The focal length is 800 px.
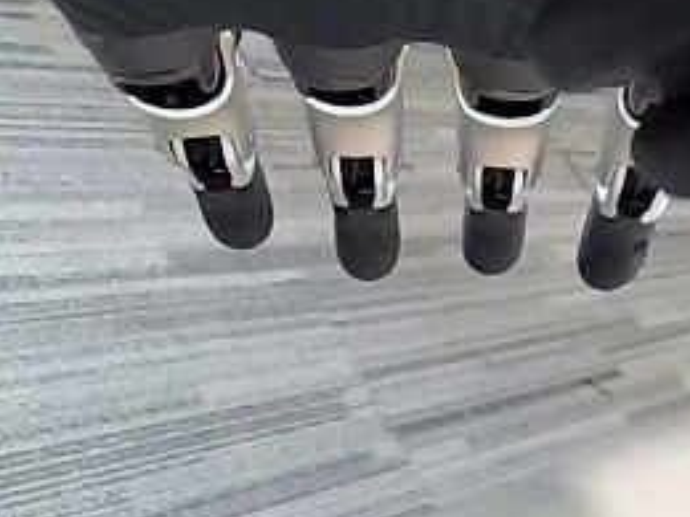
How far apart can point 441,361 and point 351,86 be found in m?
0.726

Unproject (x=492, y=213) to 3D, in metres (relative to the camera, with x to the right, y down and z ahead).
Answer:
(0.034, -0.010, 0.184)

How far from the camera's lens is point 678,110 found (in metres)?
0.070

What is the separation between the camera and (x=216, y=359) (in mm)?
758

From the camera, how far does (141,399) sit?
2.330 ft

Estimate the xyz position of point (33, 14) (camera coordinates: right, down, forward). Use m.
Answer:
(-0.301, -0.240, 0.942)

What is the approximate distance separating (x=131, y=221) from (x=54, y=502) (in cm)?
28.1

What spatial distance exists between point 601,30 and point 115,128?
0.859 meters

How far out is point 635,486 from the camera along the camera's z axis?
77 millimetres

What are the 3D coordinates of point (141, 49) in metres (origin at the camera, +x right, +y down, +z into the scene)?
(-0.025, -0.026, 0.115)

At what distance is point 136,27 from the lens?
103 millimetres

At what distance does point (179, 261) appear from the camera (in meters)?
0.813

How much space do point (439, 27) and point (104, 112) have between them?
84.5cm

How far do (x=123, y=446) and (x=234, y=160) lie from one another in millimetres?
567

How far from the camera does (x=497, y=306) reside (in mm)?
936

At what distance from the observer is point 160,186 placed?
860mm

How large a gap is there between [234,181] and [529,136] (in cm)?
5.8

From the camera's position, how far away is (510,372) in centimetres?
87.7
